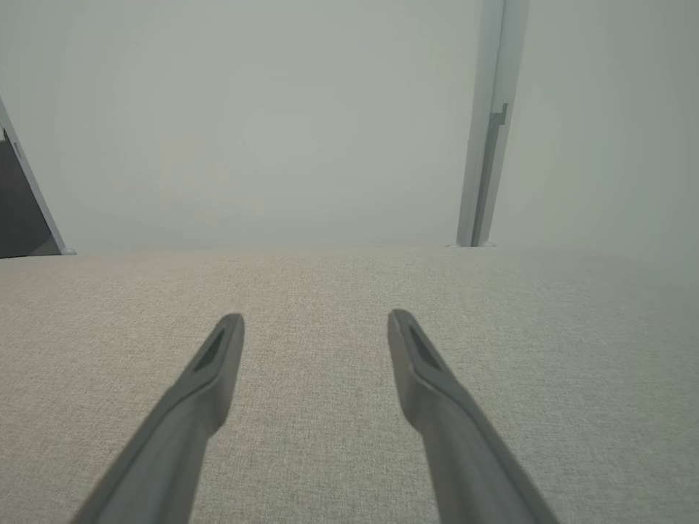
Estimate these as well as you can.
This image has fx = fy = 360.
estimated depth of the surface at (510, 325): 32.2 centimetres.
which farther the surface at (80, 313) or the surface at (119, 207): The surface at (119, 207).
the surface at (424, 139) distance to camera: 71.9 centimetres.
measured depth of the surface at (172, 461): 5.9 centimetres.
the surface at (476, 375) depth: 26.8 centimetres.
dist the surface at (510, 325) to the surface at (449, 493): 28.4 centimetres.
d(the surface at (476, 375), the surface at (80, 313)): 38.1 centimetres.
